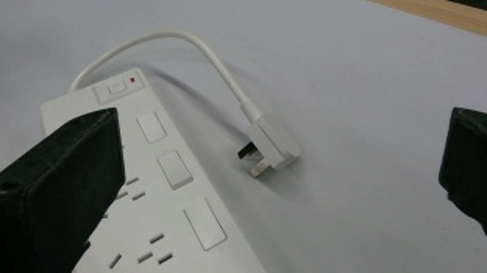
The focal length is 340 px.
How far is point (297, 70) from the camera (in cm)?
32.2
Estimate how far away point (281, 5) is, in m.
0.414
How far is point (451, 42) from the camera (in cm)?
34.2
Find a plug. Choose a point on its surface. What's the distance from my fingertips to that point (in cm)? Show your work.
Where the fingertips would meet: at (277, 116), depth ≈ 11.2 cm
Plug: at (272, 147), depth ≈ 21.8 cm
Forward = object depth − fingertip depth = 21.8 − 11.2 = 10.6 cm
Right of the fingertips ≈ 0.5 cm
Down from the fingertips ≈ 2.6 cm
Straight-line distance = √(forward² + right² + down²) = √(10.6² + 0.5² + 2.6²) = 10.9 cm
